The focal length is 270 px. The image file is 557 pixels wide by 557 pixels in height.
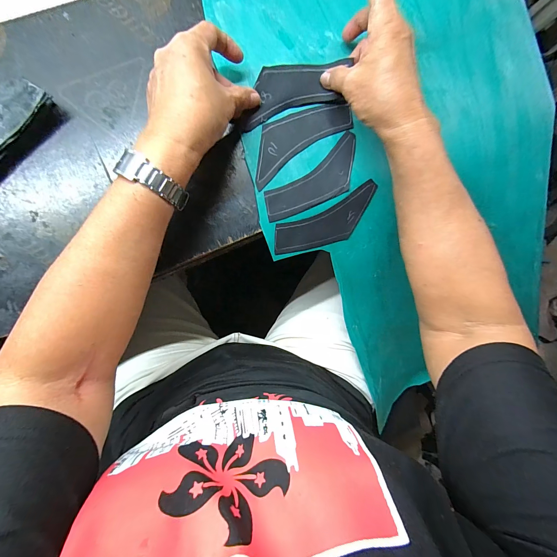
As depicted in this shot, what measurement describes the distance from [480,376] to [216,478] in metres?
0.214

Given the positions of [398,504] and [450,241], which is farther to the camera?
[450,241]

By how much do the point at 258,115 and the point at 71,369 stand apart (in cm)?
29.4

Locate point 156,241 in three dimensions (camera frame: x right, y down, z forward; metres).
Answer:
(-0.104, -0.031, 0.233)

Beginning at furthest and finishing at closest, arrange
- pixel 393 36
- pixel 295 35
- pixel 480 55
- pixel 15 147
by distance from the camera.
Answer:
pixel 480 55
pixel 295 35
pixel 15 147
pixel 393 36

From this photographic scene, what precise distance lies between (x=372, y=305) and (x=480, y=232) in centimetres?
18.6

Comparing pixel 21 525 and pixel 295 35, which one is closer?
pixel 21 525

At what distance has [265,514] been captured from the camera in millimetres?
174

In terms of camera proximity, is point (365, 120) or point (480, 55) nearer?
point (365, 120)

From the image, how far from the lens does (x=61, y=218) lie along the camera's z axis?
10.83 inches

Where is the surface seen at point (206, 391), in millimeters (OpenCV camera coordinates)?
(-83, 129, 313)

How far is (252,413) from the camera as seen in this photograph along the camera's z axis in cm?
23.1

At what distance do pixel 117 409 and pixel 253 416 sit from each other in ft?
0.917

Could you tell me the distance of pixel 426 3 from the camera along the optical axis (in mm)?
314

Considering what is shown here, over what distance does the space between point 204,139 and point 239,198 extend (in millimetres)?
85

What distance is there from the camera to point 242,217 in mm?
303

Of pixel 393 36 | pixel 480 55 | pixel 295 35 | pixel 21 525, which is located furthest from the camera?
pixel 480 55

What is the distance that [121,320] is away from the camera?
223 mm

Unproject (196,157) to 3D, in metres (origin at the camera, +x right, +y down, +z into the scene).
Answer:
(-0.068, -0.101, 0.227)

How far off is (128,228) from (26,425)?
14.4 centimetres

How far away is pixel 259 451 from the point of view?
20.6cm

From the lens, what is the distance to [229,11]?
292 millimetres

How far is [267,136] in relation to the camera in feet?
0.985
